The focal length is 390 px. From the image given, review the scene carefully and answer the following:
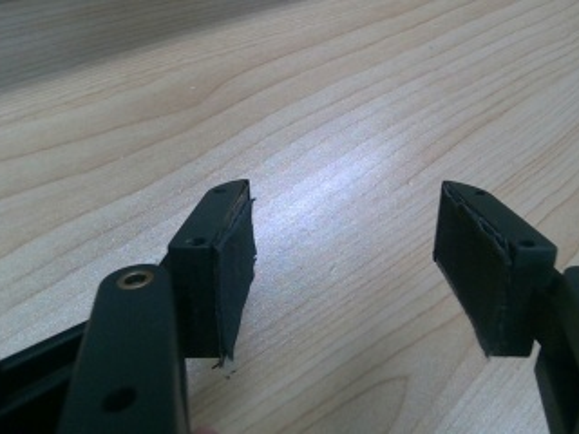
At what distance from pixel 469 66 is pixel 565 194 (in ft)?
0.258

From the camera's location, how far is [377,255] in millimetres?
139

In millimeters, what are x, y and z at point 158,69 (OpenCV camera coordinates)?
(-50, -57, 156)

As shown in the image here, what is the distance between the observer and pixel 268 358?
119 mm

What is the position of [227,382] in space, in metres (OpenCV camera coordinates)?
(-0.018, 0.048, 0.115)

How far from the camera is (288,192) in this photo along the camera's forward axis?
144 millimetres

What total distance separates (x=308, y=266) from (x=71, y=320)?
71 millimetres

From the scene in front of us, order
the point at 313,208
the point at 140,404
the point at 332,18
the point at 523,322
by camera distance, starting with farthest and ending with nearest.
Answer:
the point at 332,18 > the point at 313,208 > the point at 523,322 > the point at 140,404

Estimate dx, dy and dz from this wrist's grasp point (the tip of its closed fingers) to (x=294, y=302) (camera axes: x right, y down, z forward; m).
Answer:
(-0.012, 0.032, 0.020)

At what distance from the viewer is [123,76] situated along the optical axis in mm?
152

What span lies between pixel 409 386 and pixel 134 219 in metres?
0.103

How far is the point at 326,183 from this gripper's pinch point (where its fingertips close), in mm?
42

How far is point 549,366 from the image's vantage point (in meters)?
0.068

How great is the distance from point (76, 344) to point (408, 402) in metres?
0.095

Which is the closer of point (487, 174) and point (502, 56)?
point (487, 174)

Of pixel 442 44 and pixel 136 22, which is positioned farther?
pixel 442 44

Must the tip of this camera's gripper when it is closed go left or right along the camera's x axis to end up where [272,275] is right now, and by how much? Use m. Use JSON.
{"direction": "left", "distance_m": 0.019}

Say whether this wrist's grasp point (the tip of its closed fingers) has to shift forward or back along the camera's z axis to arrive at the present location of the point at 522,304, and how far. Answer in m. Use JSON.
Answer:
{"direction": "back", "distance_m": 0.033}

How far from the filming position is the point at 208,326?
80 mm

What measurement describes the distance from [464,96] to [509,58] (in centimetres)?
4.8

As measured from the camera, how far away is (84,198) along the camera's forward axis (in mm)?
130

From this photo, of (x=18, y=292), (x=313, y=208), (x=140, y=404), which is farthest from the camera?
(x=313, y=208)

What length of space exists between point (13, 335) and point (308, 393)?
0.271ft

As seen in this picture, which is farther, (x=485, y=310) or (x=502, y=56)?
(x=502, y=56)

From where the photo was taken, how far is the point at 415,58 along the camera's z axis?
187 mm

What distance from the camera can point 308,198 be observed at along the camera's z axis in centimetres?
14.4

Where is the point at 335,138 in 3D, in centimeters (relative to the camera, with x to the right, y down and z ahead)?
(1.9, -3.2, 15.8)
